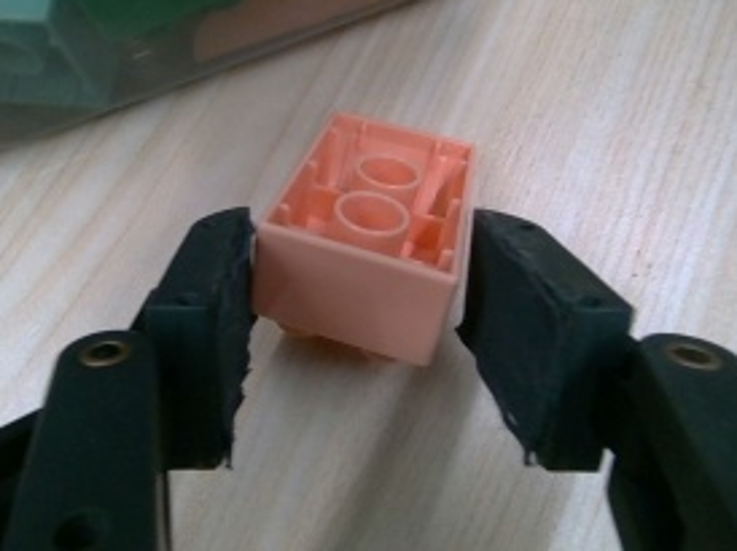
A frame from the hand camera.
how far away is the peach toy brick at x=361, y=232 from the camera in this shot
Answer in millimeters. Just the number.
86
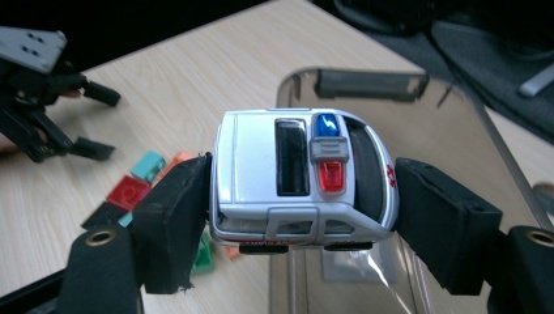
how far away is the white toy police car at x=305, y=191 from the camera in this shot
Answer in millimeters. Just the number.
78
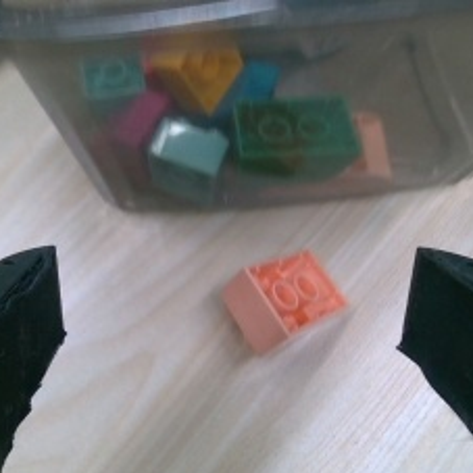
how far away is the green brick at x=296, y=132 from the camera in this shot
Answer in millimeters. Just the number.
158
